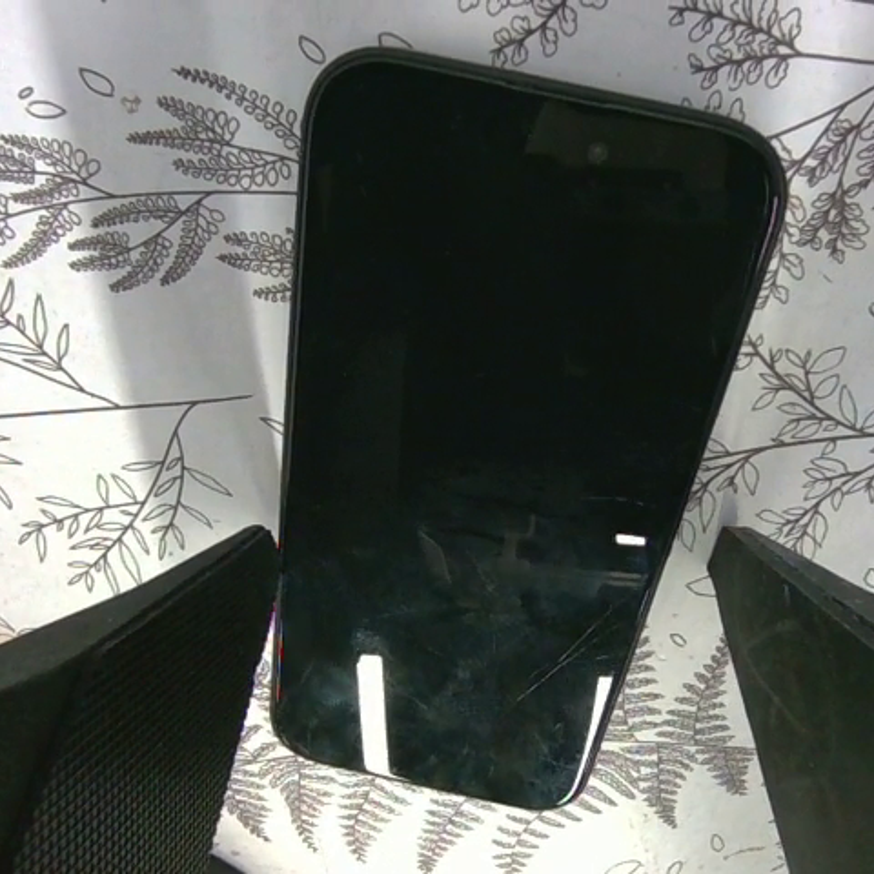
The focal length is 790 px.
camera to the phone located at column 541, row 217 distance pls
around 12 centimeters

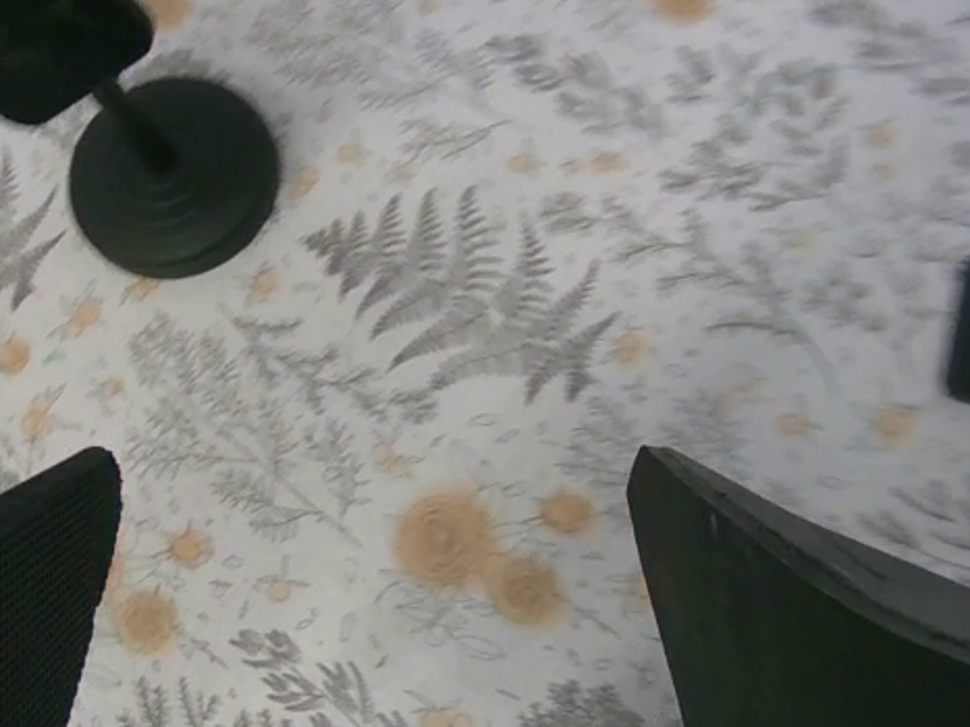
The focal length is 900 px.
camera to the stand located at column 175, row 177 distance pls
around 45 centimeters

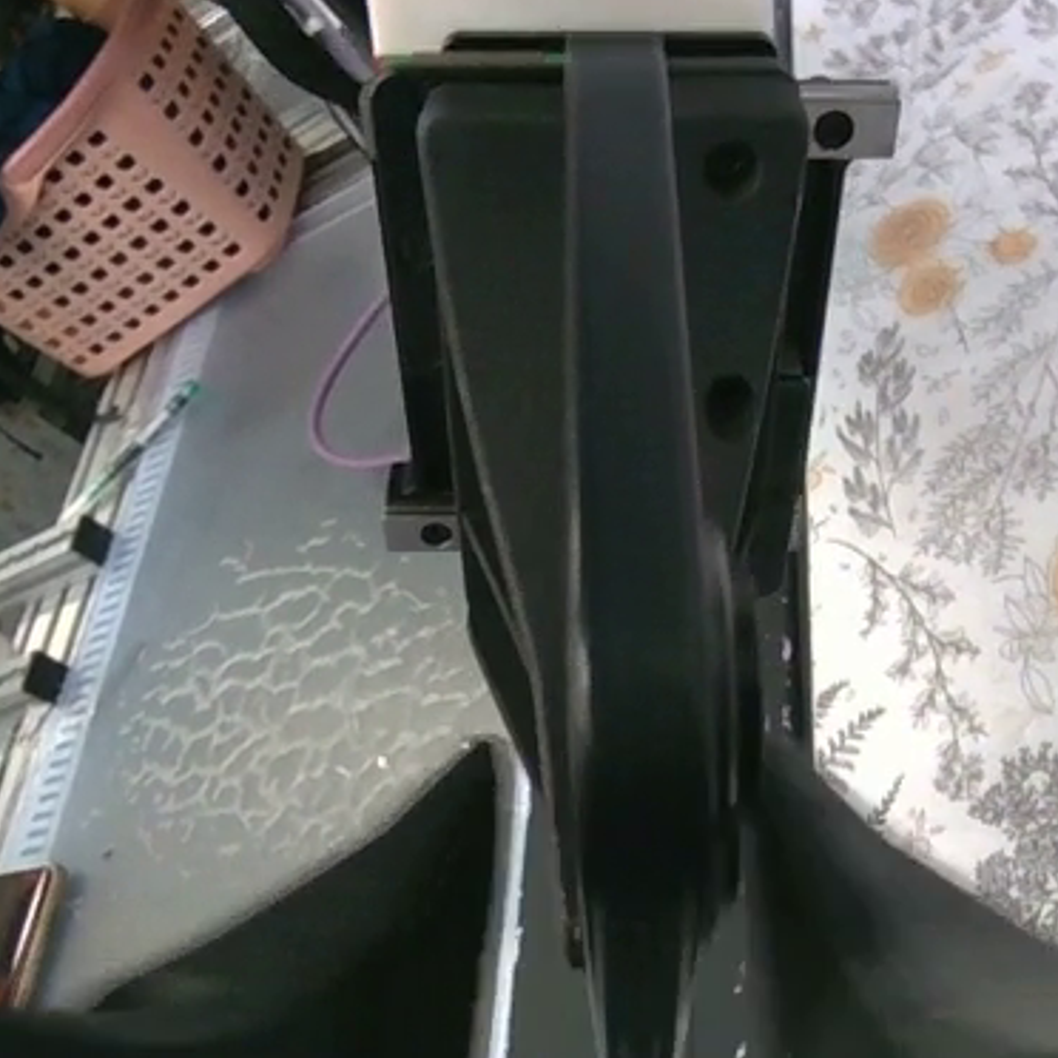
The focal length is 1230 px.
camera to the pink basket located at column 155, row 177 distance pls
around 84 centimeters

